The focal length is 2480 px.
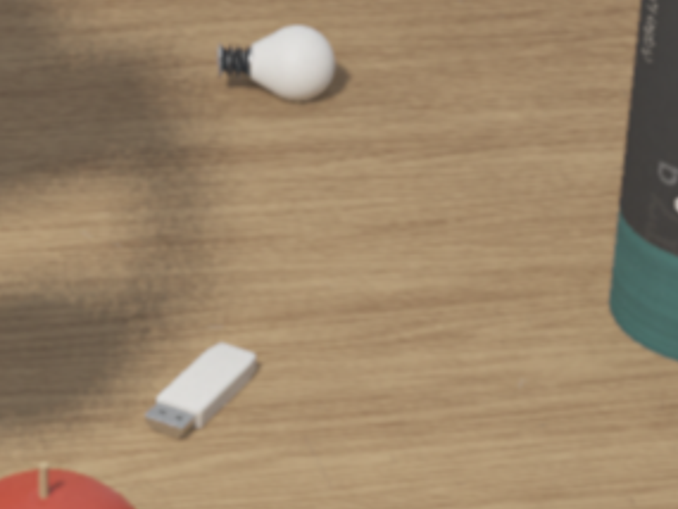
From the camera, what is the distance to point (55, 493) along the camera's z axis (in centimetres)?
66.6

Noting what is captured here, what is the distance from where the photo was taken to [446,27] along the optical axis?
105.6 centimetres

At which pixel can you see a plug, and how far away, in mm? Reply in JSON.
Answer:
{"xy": [201, 391], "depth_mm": 799}

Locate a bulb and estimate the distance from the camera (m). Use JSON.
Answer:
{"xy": [284, 63], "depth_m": 0.974}

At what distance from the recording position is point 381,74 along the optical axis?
3.328ft

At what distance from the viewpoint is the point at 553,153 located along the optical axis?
3.156 feet

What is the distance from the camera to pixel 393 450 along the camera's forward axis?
31.02 inches

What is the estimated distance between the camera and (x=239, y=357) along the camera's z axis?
0.816 meters
